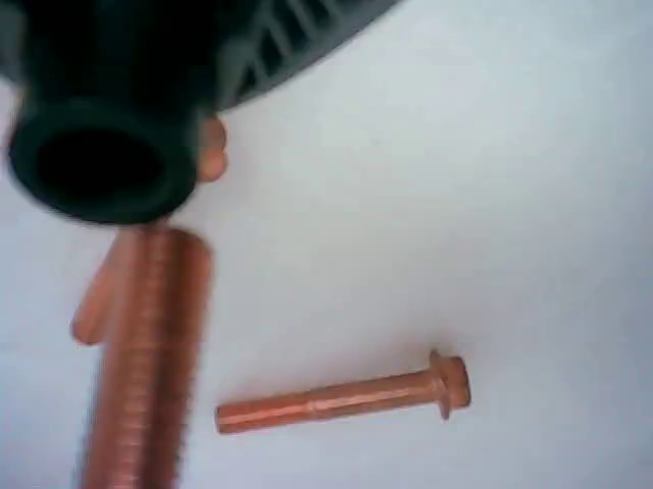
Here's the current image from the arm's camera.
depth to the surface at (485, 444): 194 mm
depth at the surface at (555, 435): 192 mm
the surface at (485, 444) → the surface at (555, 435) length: 29 mm
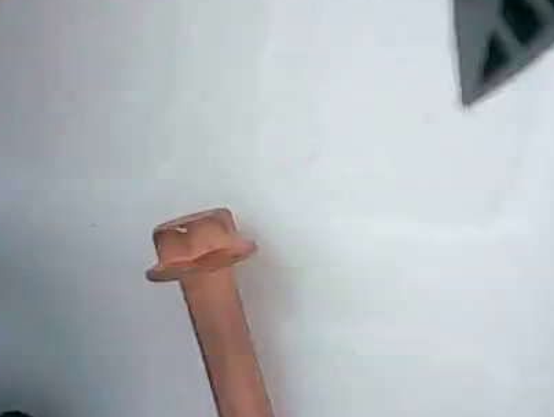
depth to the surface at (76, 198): 222 mm
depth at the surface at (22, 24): 219 mm
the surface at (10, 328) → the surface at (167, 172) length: 79 mm
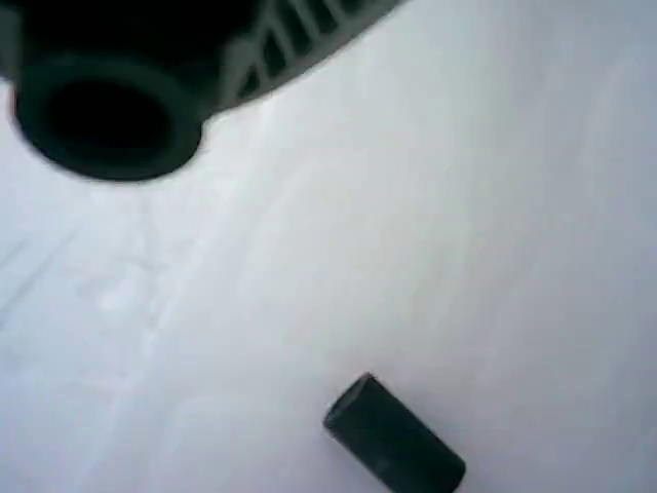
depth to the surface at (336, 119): 279 mm
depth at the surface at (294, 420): 283 mm
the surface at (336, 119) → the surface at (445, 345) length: 152 mm
